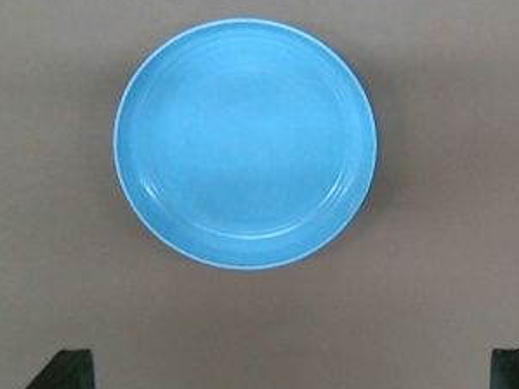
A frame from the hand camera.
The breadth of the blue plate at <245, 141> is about 198 mm.
